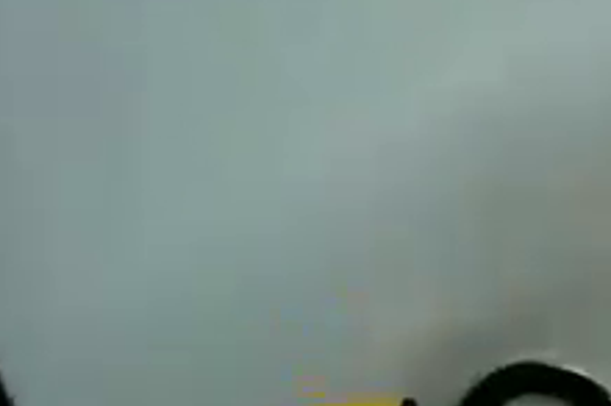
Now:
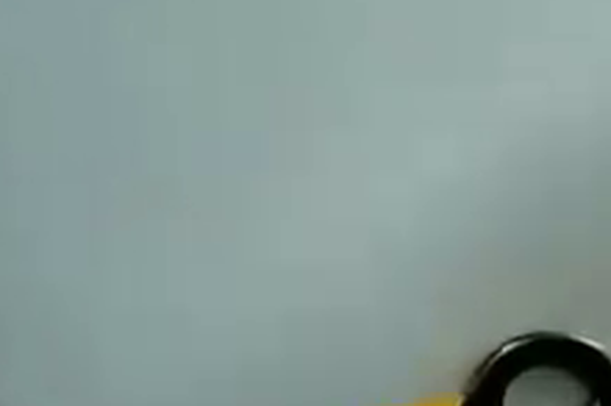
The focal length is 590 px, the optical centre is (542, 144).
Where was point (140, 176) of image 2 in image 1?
[159, 104]
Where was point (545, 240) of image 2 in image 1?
[602, 215]
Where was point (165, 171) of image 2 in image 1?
[189, 101]
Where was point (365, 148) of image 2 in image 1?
[422, 99]
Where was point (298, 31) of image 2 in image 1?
out of view
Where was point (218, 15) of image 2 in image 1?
out of view
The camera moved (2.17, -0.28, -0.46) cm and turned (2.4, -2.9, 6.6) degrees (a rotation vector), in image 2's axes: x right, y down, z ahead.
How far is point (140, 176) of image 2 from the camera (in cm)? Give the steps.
Match in image 1: (159, 104)
Lens distortion: too large to triangulate
Depth by eye ≈ 14.0 cm
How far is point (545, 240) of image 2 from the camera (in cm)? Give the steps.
Match in image 1: (602, 215)
Lens distortion: small
Without the rotation = (602, 215) rotated by (-2.4, 2.9, -6.6) degrees = (642, 232)
Shift in x = 642 − 545 = 97 px
Pixels from centre = 642 − 542 = 100 px
Depth = (focal length × move right − pixels from centre × move ahead) / shift = (590 × 2.17 − 100 × (-0.46)) / 97 = (1280.3 − (-46)) / 97 = 1326.3 / 97 = 13.7 cm
